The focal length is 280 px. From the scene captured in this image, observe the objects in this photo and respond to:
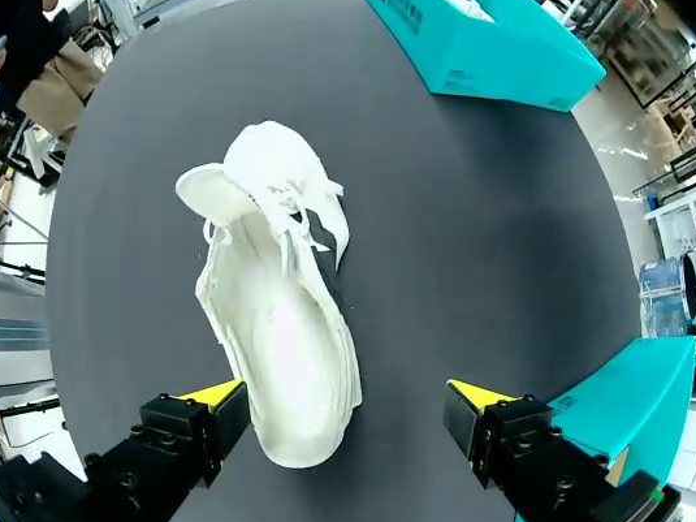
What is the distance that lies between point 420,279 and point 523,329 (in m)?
0.14

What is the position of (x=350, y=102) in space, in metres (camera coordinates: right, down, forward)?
(0.003, -0.199, 0.301)

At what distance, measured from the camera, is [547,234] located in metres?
0.27

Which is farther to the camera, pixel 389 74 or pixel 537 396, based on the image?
pixel 389 74

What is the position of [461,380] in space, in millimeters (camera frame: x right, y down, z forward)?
(113, 117, 236)

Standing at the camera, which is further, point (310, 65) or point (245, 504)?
point (310, 65)

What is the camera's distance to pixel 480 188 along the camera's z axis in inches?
11.09

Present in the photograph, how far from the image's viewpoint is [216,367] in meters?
0.23

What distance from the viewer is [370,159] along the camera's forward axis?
0.927ft

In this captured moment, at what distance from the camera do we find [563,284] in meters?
0.26

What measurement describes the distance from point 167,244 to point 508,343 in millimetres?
385

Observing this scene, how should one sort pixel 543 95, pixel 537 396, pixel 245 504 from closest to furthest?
pixel 245 504, pixel 537 396, pixel 543 95

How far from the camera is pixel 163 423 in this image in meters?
0.06

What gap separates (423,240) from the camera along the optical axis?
0.869 feet

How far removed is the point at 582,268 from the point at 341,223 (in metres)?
0.32

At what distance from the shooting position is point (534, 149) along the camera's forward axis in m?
0.30

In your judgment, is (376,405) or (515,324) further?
(515,324)

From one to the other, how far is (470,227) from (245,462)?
345mm

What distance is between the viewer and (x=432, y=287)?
0.26 meters

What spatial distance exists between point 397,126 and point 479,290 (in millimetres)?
207

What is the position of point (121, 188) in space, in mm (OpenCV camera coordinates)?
(-309, -109, 271)

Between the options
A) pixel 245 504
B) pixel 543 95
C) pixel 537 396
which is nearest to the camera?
pixel 245 504

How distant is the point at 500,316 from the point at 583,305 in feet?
0.49
